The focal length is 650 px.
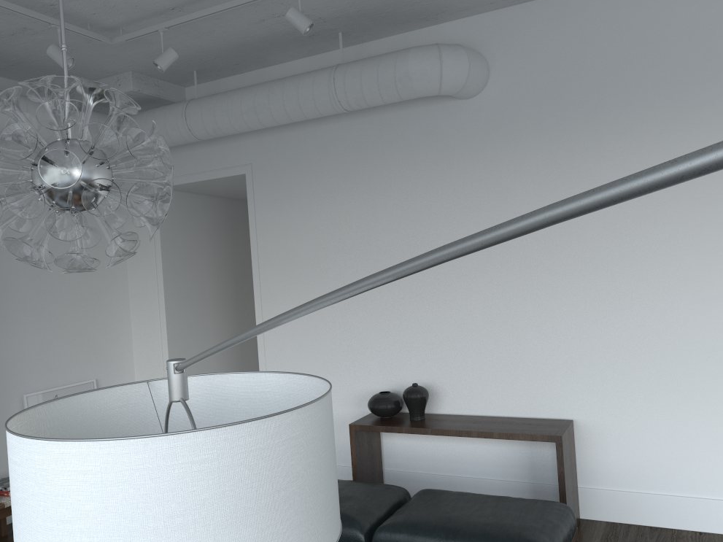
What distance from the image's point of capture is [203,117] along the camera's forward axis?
15.4 feet

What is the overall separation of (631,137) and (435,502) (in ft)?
7.74

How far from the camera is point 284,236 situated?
16.2 feet

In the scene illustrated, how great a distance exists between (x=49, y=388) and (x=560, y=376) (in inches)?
148

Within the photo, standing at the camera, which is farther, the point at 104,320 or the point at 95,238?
the point at 104,320

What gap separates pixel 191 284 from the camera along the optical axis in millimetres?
5836

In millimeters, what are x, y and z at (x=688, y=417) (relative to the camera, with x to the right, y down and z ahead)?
(1874, 841, 3711)

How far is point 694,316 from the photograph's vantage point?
368 cm

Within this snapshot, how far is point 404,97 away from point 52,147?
2.70m

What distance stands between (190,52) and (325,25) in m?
1.02

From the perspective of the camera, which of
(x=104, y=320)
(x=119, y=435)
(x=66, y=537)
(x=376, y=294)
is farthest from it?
(x=104, y=320)

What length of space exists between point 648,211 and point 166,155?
9.63ft

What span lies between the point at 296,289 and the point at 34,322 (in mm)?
1985

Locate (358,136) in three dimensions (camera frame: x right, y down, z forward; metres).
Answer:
(-0.02, -0.96, 4.62)

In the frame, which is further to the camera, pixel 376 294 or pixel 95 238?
pixel 376 294

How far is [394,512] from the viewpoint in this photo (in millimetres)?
3295

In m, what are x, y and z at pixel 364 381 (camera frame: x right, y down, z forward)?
(0.02, 0.80, 4.67)

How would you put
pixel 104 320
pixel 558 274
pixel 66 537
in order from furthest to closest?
pixel 104 320, pixel 558 274, pixel 66 537

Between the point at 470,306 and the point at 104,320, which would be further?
the point at 104,320

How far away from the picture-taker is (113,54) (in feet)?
14.6

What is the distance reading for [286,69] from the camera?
488 centimetres

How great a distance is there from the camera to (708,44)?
3.60 meters

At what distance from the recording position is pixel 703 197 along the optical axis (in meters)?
3.63
